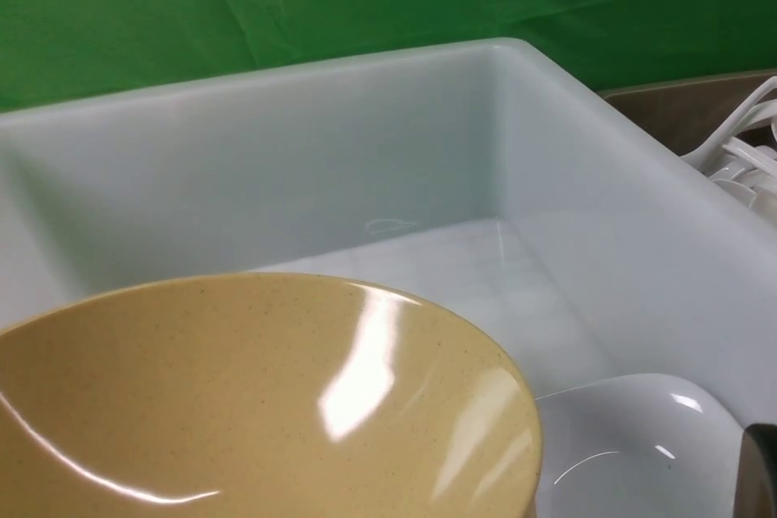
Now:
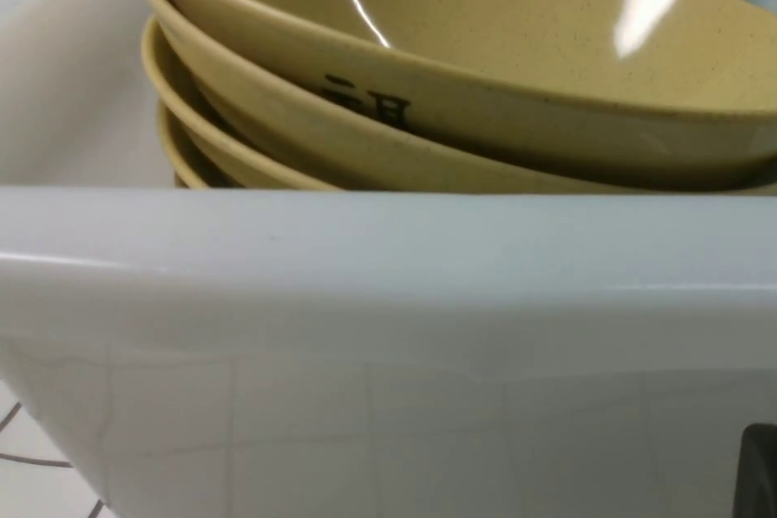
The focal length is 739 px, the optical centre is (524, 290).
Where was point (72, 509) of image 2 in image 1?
out of view
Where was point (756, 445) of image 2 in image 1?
on the gripper
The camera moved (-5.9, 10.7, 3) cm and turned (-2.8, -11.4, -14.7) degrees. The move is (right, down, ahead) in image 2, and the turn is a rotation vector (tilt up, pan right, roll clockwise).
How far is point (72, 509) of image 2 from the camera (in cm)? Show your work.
Same point in image 1: out of view, so can't triangulate
Depth by eye ≈ 24.2 cm
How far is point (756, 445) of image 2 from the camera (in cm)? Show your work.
Same point in image 1: it moves with the camera, so can't triangulate
Depth by eye ≈ 11.1 cm
